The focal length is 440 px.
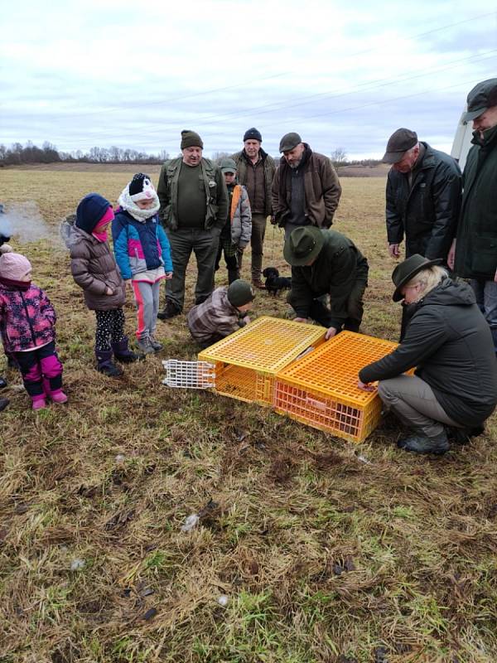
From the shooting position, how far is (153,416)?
12.2ft

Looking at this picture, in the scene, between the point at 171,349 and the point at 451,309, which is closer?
the point at 451,309

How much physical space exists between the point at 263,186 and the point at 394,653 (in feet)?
19.4

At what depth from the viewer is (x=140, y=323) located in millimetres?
4684

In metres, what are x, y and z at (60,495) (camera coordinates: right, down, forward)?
(-1.21, 1.05, 2.85)

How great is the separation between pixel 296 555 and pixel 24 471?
6.23ft

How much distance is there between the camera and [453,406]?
121 inches

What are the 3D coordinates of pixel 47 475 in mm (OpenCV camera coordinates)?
(-1373, 982, 3025)

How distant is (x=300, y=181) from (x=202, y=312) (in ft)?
6.90

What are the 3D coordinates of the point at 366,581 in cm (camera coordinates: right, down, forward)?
(61, 130, 230)

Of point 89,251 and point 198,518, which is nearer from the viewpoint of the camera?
point 198,518

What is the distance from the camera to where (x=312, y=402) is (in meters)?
3.47

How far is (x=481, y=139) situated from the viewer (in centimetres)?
355

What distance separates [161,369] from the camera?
4.43m

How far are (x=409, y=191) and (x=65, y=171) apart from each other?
49100 mm

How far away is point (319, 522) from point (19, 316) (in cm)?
265

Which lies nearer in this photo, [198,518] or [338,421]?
[198,518]

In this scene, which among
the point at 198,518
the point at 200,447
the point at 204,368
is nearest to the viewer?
the point at 198,518

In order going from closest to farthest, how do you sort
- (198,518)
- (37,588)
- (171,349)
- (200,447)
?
(37,588)
(198,518)
(200,447)
(171,349)

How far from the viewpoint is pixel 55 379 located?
3740 millimetres

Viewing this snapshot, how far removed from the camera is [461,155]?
28.3ft

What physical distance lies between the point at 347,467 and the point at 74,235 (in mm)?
2961

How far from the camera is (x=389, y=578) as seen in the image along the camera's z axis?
2330mm
